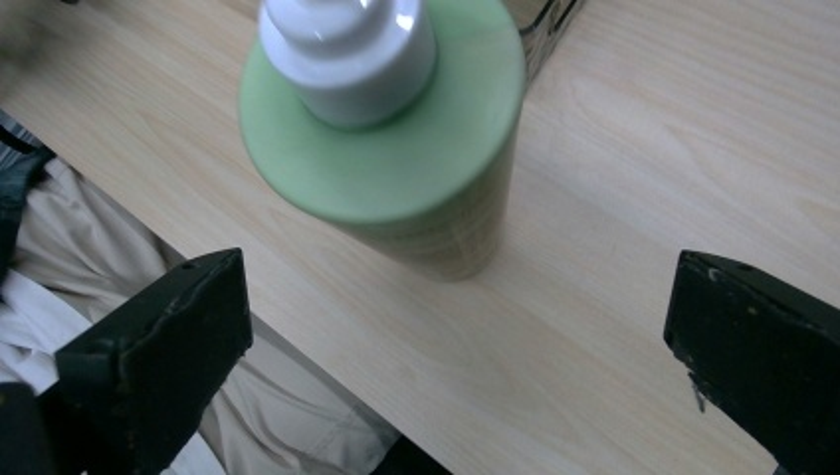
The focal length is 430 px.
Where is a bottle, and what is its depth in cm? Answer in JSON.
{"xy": [383, 80], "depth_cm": 8.6}
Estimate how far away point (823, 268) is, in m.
0.249
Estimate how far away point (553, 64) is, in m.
0.297
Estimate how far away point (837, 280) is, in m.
0.246
